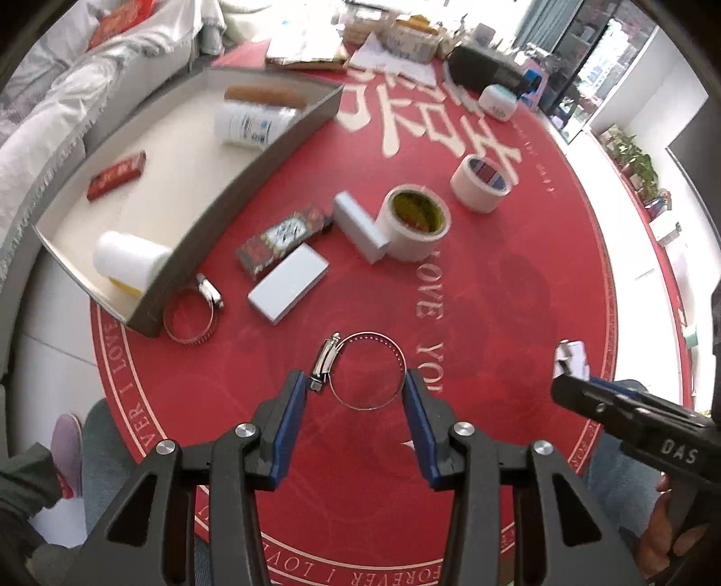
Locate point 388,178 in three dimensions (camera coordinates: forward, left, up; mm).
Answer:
(225, -30, 115)

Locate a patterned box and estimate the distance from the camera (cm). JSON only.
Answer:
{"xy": [282, 235], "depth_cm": 17.5}

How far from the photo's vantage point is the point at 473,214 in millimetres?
231

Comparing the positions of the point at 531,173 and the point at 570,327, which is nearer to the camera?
the point at 570,327

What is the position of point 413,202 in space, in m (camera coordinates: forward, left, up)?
(0.195, -0.045, 0.079)

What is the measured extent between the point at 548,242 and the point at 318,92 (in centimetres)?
30.3

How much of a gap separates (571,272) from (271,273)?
303mm

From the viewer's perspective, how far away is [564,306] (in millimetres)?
218

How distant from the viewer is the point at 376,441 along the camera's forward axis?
151mm

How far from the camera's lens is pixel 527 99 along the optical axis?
1.483m

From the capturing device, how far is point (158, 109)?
203mm

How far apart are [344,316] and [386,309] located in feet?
0.094

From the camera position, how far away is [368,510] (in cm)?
13.4

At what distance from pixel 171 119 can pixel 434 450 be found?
1.253 feet

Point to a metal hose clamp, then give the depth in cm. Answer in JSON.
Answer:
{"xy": [366, 371], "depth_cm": 16.5}

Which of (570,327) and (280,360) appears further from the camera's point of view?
(570,327)

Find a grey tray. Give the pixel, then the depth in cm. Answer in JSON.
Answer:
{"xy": [266, 153], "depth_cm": 17.5}

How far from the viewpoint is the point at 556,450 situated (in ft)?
0.192

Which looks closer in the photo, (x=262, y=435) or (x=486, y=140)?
(x=262, y=435)

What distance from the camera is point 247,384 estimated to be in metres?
0.149

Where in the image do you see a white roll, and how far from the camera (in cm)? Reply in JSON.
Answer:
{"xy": [129, 262], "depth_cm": 12.5}

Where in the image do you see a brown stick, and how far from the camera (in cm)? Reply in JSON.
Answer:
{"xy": [266, 95], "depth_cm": 18.6}

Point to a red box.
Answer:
(116, 175)
